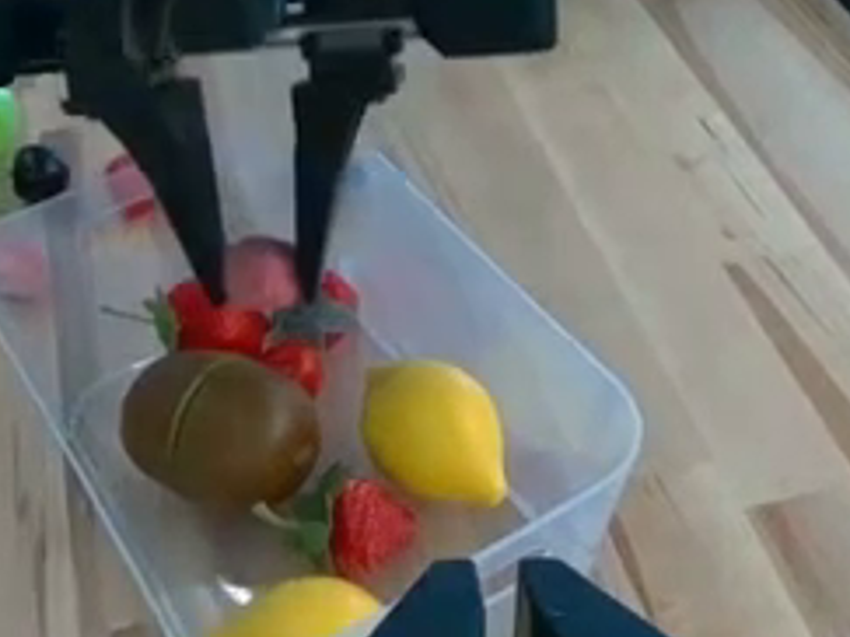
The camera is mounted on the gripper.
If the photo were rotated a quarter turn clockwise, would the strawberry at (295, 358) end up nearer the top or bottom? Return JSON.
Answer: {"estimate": "top"}
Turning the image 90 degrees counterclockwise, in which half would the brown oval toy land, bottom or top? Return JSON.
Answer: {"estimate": "bottom"}
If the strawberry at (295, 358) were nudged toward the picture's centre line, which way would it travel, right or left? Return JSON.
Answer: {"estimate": "right"}
